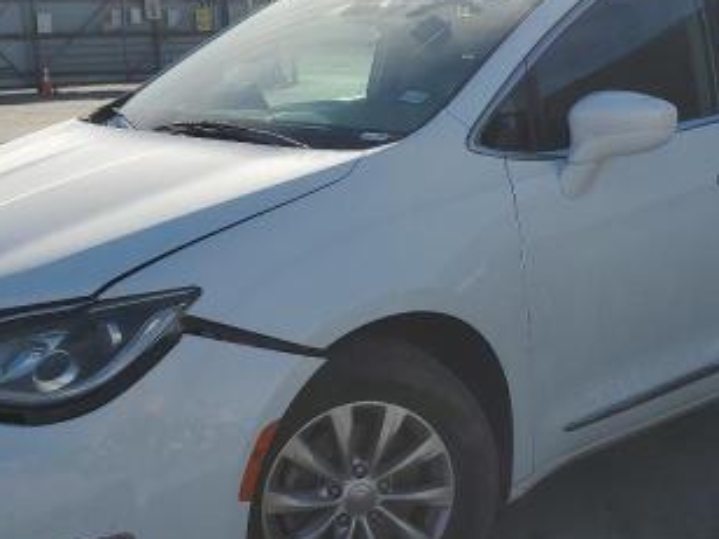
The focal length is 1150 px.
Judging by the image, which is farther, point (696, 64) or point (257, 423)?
point (696, 64)

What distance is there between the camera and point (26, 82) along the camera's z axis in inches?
1160

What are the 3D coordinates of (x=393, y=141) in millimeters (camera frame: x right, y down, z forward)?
(85, -317, 2828)

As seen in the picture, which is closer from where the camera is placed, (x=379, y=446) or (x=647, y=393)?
(x=379, y=446)

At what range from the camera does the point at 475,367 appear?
288 cm

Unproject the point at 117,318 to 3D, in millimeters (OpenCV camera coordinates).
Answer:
(-494, 101, 2384)

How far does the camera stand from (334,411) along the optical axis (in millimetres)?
2603

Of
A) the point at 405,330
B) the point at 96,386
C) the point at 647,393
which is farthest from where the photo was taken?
the point at 647,393

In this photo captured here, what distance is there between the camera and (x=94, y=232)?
2581mm

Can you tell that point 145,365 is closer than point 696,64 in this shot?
Yes

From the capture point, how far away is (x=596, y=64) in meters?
3.17

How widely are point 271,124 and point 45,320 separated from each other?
1008 millimetres

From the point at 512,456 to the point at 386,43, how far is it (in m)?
1.26

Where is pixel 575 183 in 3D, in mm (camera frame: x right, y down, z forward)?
(561, -224, 2947)

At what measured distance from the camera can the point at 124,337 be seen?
2371mm

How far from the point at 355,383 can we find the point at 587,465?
1.46 m

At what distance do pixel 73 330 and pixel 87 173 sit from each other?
0.75 meters

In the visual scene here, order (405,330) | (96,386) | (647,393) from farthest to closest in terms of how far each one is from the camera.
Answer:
(647,393) > (405,330) > (96,386)

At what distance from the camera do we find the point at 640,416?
326cm

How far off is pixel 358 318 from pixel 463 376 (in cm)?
47

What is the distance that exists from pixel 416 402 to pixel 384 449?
13 cm

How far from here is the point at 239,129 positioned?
10.4 feet

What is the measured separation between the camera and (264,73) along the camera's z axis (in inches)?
145
